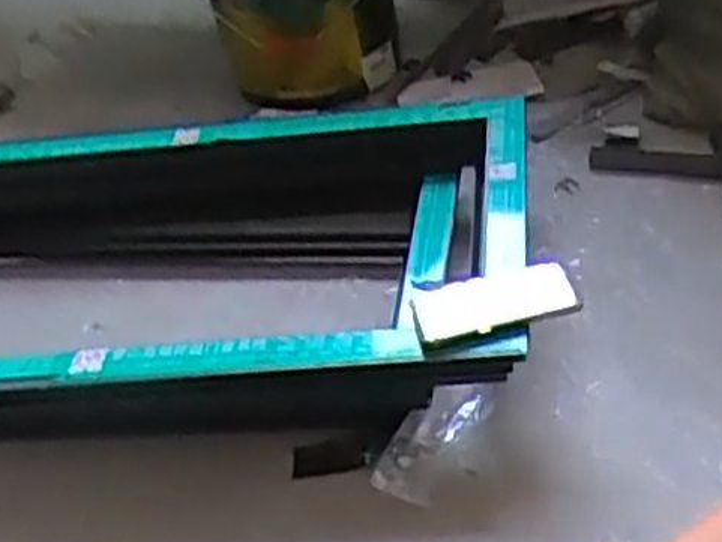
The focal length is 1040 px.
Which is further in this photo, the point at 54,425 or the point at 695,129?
the point at 695,129

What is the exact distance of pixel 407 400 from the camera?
3.461ft

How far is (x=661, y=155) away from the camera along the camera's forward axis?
1350 mm

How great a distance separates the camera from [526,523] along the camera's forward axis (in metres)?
0.98

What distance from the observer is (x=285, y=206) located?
4.712 feet

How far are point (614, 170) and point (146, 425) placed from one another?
0.68m

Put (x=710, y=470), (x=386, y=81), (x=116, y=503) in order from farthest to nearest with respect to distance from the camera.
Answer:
(x=386, y=81) > (x=116, y=503) > (x=710, y=470)

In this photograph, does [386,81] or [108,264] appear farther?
[386,81]

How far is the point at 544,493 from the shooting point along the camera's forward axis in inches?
39.54

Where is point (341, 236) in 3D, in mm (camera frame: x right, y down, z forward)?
(-23, -44, 1349)

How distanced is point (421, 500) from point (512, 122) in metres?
0.48

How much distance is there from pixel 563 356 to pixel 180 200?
57.9cm

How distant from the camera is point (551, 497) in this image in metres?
1.00

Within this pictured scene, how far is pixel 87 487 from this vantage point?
1.15m

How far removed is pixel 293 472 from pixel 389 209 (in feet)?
1.45

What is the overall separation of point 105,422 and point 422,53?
92.7 cm

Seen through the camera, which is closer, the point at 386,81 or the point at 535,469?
the point at 535,469

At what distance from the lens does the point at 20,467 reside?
117.2 centimetres

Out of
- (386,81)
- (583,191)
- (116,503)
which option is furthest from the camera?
(386,81)

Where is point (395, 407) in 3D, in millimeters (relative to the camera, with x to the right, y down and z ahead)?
(36, 139, 1065)

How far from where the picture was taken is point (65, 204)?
4.813ft

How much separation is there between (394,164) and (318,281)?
0.18 m

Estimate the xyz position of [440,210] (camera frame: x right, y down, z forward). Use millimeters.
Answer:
(98, -73, 1275)
